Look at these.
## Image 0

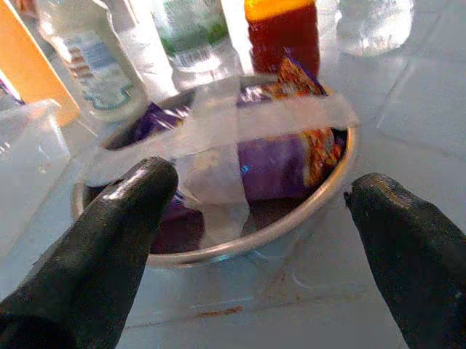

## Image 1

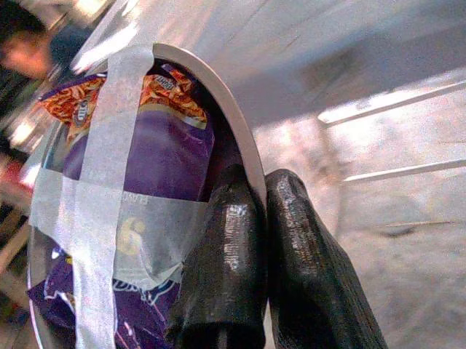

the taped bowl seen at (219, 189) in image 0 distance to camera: 0.142 meters.
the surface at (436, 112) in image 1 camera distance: 0.857 meters.
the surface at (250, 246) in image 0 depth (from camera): 0.113 meters.
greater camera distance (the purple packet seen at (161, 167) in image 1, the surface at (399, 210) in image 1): The surface at (399, 210) in image 1.
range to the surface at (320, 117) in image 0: 0.153 meters.
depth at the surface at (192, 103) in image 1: 0.115 meters.
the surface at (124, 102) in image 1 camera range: 0.118 meters.
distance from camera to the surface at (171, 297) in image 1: 0.100 meters.
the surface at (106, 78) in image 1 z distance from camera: 0.126 meters.
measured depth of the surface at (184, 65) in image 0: 0.249 meters.
